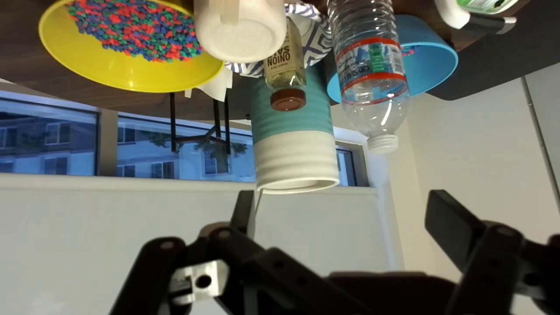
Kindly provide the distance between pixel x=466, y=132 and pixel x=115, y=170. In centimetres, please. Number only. 138.9
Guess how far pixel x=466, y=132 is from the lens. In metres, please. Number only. 1.414
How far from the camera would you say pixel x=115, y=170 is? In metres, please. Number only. 0.919
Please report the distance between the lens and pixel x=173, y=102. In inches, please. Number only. 21.5
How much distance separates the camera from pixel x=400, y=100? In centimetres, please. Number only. 29.2
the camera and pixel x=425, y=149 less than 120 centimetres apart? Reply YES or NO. NO.
